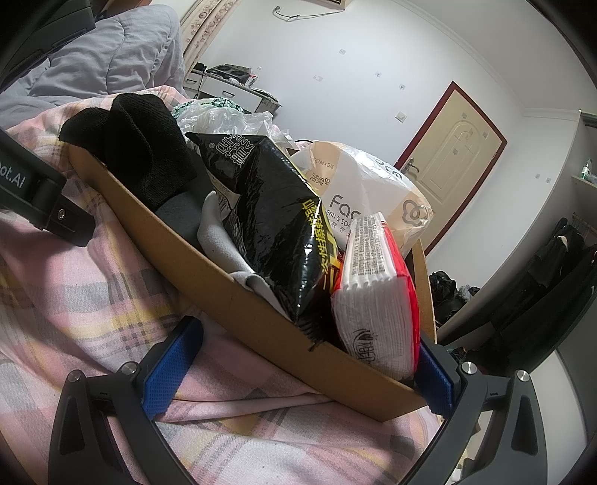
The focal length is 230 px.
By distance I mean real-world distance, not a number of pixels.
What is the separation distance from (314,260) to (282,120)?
2.499 meters

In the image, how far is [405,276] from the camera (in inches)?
2.79

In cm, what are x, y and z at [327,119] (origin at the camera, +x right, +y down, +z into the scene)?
(32.2, -139.6, 206.9)

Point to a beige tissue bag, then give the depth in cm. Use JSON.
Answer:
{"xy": [377, 187], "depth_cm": 22.5}

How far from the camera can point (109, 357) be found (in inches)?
2.72

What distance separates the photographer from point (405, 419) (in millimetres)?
110

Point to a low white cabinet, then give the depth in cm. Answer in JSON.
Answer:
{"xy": [228, 86], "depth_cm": 159.9}

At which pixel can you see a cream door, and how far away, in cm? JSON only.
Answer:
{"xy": [452, 157], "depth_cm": 192.8}

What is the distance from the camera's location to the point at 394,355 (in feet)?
0.265

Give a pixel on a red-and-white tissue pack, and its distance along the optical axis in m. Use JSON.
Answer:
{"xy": [377, 299], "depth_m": 0.075}

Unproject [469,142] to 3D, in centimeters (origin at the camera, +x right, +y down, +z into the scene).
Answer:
(191.5, -125.1, 178.6)

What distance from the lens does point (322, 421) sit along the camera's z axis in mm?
99

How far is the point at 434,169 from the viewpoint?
6.715 ft

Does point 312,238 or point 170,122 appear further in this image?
point 170,122

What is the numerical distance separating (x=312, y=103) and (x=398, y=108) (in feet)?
2.953

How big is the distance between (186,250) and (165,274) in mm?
37

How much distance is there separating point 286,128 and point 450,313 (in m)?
2.237

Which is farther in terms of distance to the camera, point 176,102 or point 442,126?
point 442,126

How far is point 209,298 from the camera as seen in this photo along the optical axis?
0.342ft

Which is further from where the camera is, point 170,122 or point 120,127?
point 170,122

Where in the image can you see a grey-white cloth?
(220, 239)

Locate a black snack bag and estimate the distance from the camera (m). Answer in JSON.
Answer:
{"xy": [276, 224], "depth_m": 0.100}

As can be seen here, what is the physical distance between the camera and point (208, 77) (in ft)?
5.107
